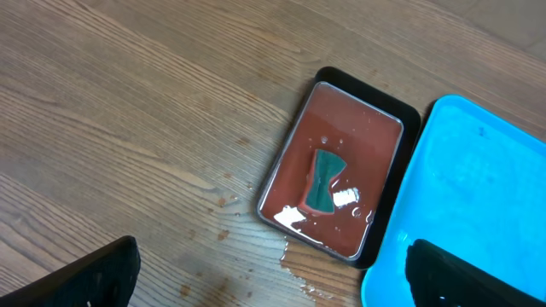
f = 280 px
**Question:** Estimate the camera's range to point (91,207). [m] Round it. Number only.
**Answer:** 0.38

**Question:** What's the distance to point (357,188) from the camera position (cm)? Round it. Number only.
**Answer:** 44

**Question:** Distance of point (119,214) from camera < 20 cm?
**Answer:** No.

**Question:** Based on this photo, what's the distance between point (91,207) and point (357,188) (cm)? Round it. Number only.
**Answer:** 39

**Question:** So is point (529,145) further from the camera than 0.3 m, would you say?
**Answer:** Yes.

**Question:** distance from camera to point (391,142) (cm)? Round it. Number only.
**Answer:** 47

